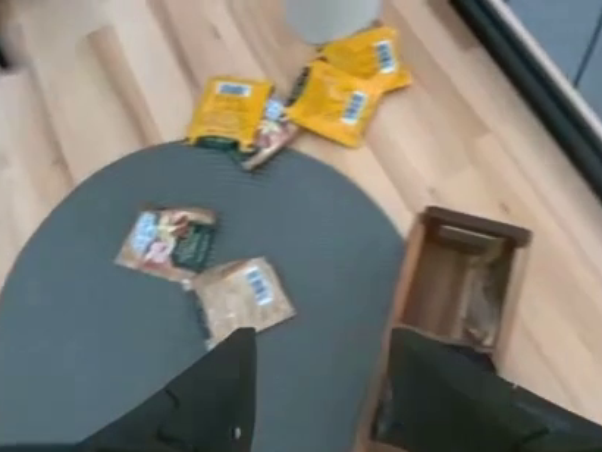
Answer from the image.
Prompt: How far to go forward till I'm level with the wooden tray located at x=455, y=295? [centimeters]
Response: The approach-axis offset between the TCP and the wooden tray located at x=455, y=295 is 23.0 cm.

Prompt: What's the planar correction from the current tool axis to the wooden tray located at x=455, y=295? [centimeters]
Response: In gripper coordinates, pointing the fingers straight at the wooden tray located at x=455, y=295 calls for a shift of 11.9 cm to the right and 8.9 cm down.

